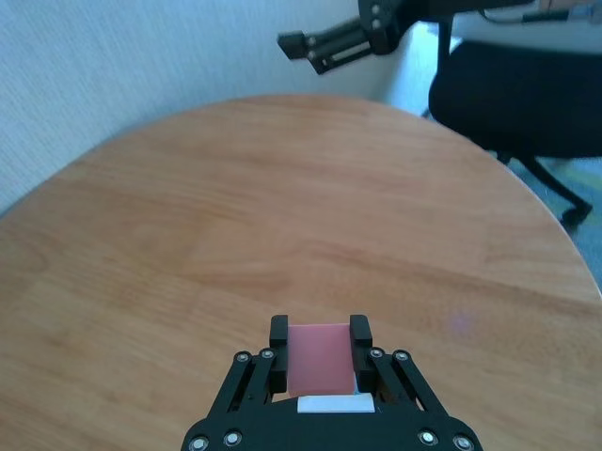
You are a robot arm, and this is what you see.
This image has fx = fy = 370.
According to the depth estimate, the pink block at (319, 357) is 16.2 centimeters from the camera.
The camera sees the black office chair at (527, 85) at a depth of 97.0 centimeters.
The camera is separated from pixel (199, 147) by 45.8 centimeters.
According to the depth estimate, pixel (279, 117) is 47.5 centimeters from the camera.
